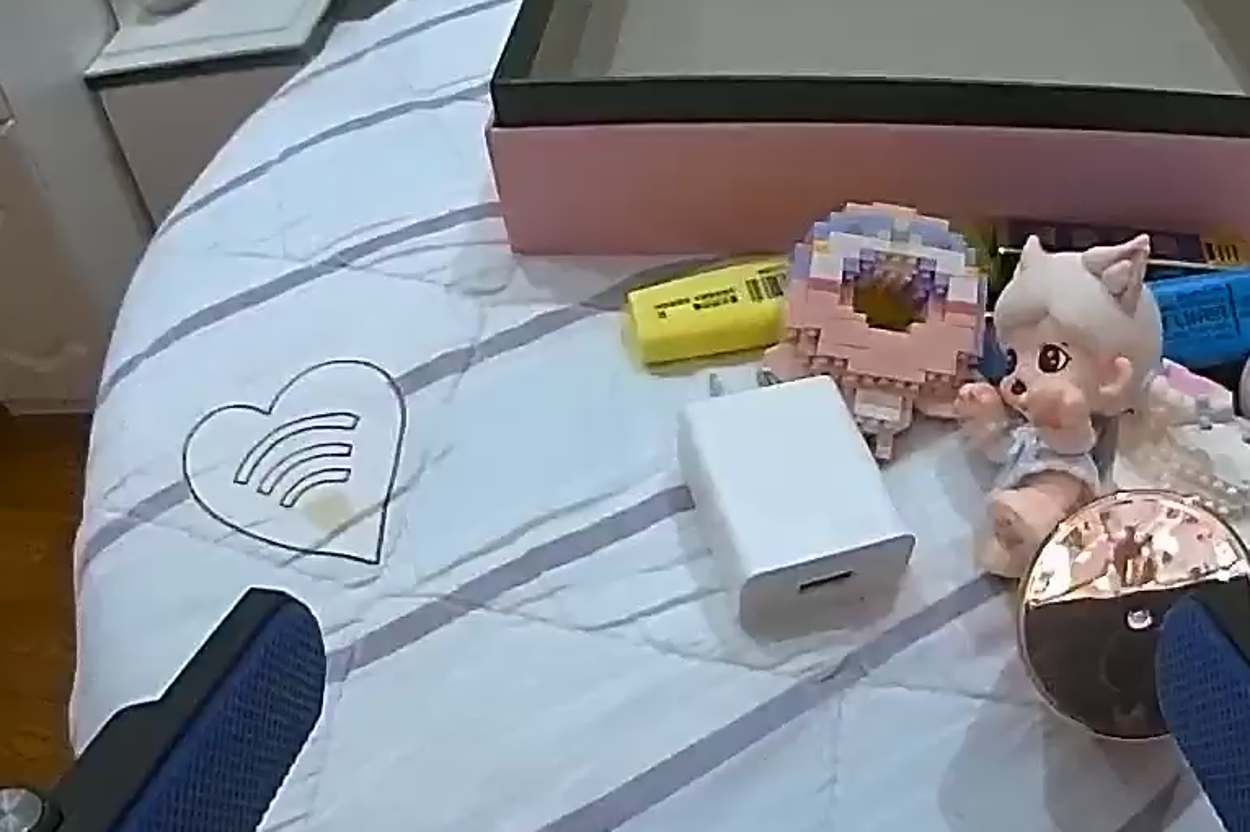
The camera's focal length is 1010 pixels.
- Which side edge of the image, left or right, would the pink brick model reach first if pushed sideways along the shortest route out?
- Right
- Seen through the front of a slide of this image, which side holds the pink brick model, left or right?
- Right
